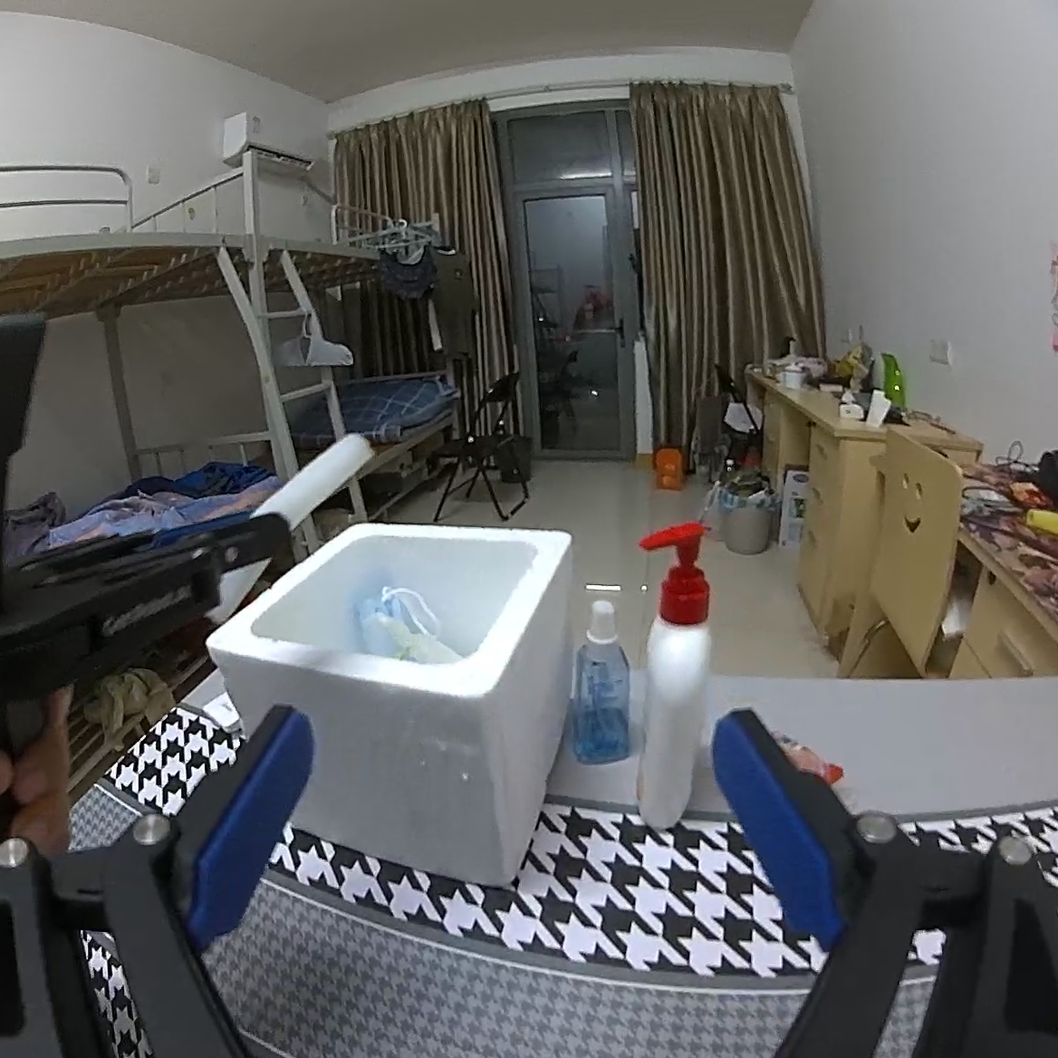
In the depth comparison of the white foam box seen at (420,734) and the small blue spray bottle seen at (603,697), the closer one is the white foam box.
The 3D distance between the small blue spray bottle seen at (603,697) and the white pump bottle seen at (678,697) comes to 4 inches.
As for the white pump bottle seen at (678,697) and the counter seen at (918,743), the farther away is the counter.
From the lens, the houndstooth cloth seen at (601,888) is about 11 inches away.
